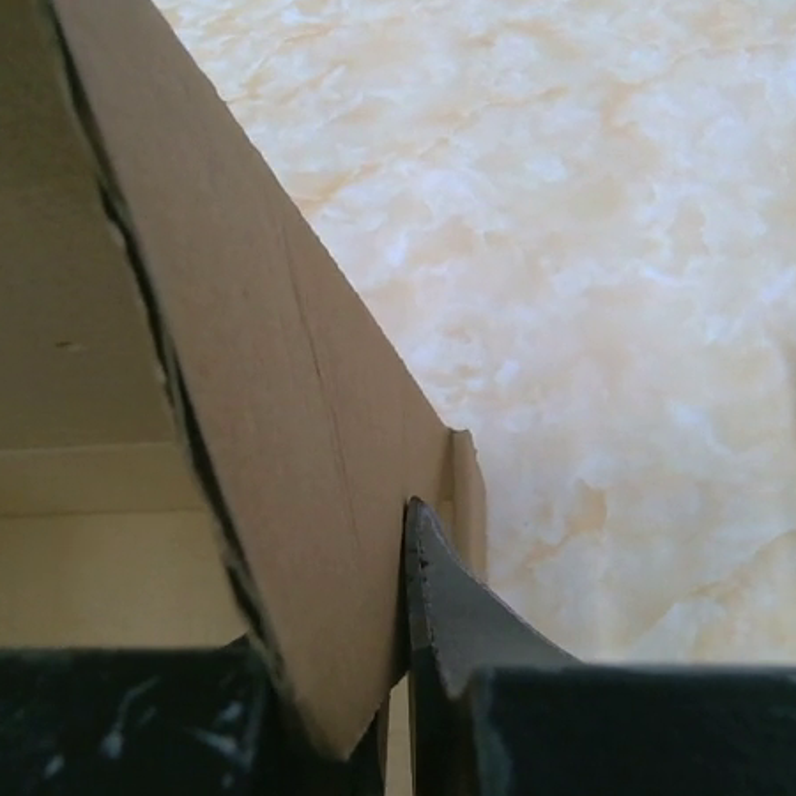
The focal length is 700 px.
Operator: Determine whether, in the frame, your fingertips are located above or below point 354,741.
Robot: above
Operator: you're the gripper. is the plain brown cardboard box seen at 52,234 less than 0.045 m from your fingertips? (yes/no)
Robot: no
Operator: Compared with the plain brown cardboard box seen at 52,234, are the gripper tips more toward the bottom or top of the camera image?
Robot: bottom
